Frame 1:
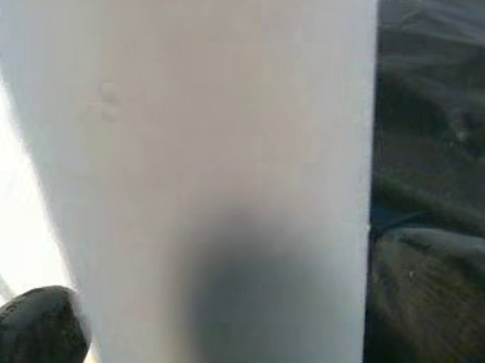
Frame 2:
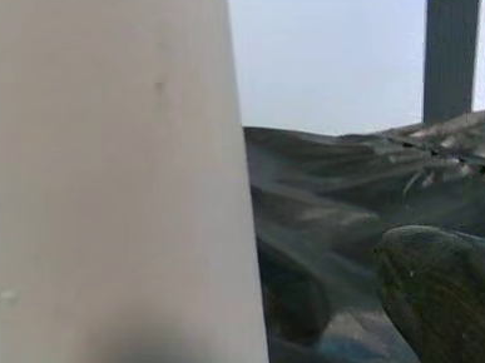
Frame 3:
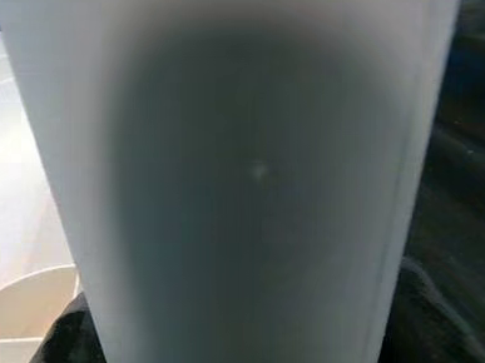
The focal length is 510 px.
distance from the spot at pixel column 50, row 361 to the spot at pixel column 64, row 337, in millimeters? I'd say 4 millimetres.
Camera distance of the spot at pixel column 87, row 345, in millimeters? Its depth is about 61 millimetres.
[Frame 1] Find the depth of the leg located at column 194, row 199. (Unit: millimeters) The camera is 53 millimetres from the leg located at column 194, row 199.
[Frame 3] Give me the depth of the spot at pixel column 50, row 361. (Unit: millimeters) That's 60 millimetres.
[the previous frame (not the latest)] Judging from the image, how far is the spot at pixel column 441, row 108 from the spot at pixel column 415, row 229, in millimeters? Roughly 587 millimetres in a straight line.
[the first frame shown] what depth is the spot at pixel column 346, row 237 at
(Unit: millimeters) About 63 millimetres.
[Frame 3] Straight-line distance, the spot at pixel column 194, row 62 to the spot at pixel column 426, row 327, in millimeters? They're about 43 millimetres apart.
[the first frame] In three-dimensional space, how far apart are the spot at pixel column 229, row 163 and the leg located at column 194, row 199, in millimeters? That's roughly 5 millimetres.
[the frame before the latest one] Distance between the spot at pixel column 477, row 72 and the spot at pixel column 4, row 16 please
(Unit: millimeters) ~656 millimetres
